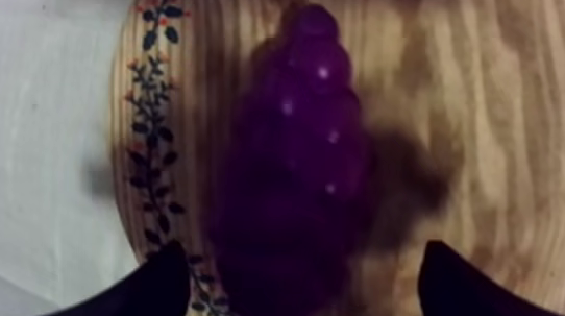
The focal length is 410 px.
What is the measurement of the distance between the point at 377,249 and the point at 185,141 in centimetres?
9.7

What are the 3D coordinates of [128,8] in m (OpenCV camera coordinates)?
(-0.070, -0.067, 0.166)

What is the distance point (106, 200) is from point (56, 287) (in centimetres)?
7.9

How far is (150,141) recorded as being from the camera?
0.170 m

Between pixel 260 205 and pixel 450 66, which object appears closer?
pixel 260 205

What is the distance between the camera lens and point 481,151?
0.525ft

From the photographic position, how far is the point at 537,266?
16.9 cm

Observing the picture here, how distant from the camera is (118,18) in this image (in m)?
0.167

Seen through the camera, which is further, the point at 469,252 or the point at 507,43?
the point at 469,252

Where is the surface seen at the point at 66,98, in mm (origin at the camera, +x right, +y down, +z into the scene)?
(-108, -30, 181)

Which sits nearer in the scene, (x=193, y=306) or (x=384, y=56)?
(x=384, y=56)

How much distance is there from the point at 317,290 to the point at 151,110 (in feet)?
0.330

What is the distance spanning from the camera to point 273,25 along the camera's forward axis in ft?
0.511

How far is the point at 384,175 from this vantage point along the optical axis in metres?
0.168

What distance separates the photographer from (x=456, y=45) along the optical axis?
15.1 cm

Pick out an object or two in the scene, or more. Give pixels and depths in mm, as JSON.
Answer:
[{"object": "round wooden board", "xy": [499, 127], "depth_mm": 156}]

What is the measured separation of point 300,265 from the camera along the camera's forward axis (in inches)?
4.83

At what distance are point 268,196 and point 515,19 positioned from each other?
0.414ft
